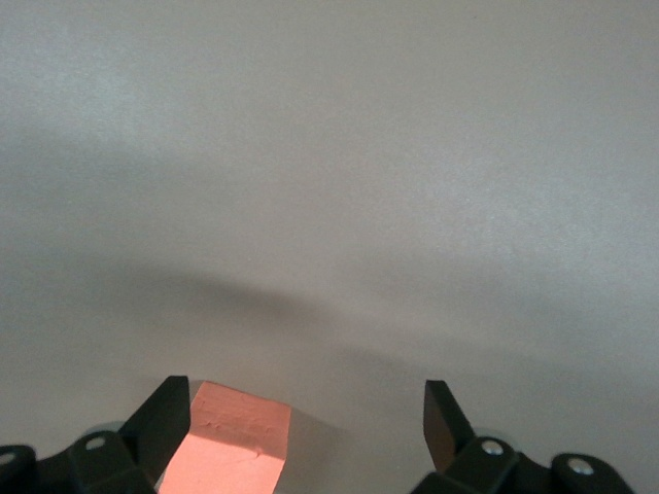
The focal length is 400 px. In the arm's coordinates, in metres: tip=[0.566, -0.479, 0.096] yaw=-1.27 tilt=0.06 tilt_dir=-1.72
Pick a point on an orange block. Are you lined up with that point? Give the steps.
Orange block: at (233, 446)
Spot straight below the gripper: (308, 328)
Error right in the image ≈ -0.041 m
Error up in the image ≈ -0.049 m
Image right, in the arm's axes = (cos(yaw), sin(yaw)) = (cos(-1.27), sin(-1.27)) = (0.296, -0.955)
Image up, in the arm's axes = (-sin(yaw), cos(yaw)) = (0.955, 0.296)
Move = error right × image right + error up × image up = -0.041 × (0.296, -0.955) + (-0.049) × (0.955, 0.296) = (-0.059, 0.025) m
Target = tip + move = (0.566, -0.479) + (-0.059, 0.025) = (0.507, -0.454) m
Length of the move = √((-0.059)² + 0.025²) = 0.064 m
Lined up (within 0.02 m)? 0.064 ≥ 0.02, so no
